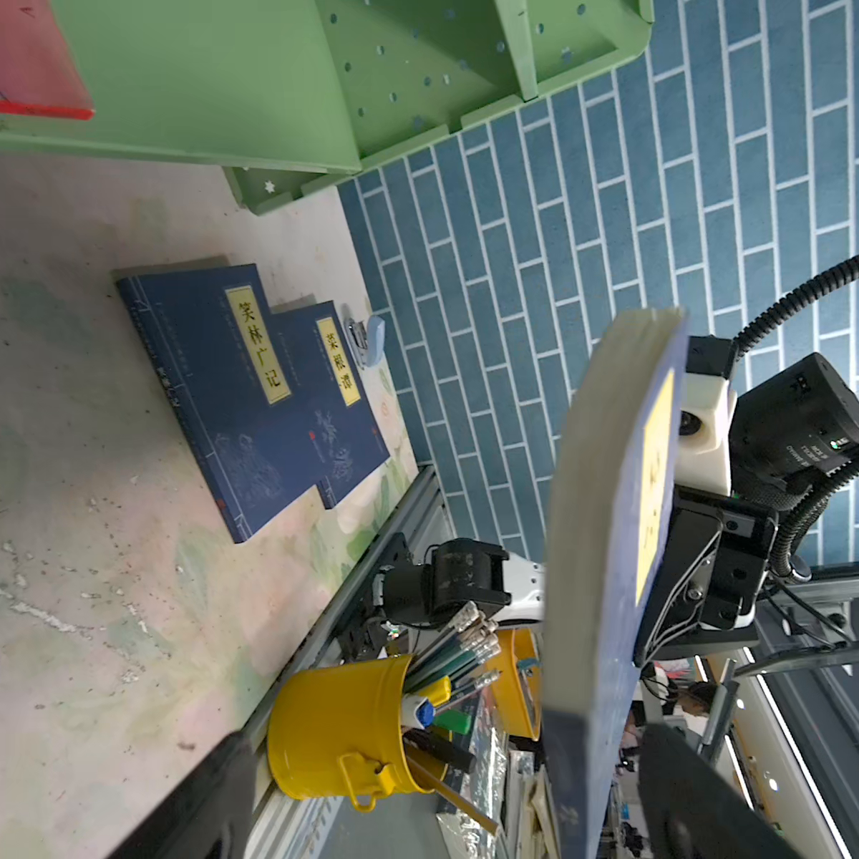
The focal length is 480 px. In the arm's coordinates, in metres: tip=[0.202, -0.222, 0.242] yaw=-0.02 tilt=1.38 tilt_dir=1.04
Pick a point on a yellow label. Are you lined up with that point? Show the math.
Yellow label: pixel (242, 299)
Where the gripper would land if lowered straight down: (441, 749)
Offset right in the image ≈ 0.095 m (measured parallel to the ground, though from here the point appears left of the landing spot)
Offset up in the image ≈ 0.324 m
Image right, in the arm's axes = (cos(yaw), sin(yaw)) = (cos(-0.02), sin(-0.02)) = (1.000, -0.020)
Image up, in the arm's axes = (-sin(yaw), cos(yaw)) = (0.020, 1.000)
Move = offset right × image right + offset up × image up = 0.095 × (1.000, -0.020) + 0.324 × (0.020, 1.000) = (0.101, 0.322) m
New position = tip + move = (0.202, -0.222) + (0.101, 0.322) = (0.303, 0.100) m
Distance to move = √(0.101² + 0.322²) = 0.337 m
Lined up (within 0.02 m)? 0.337 ≥ 0.02, so no
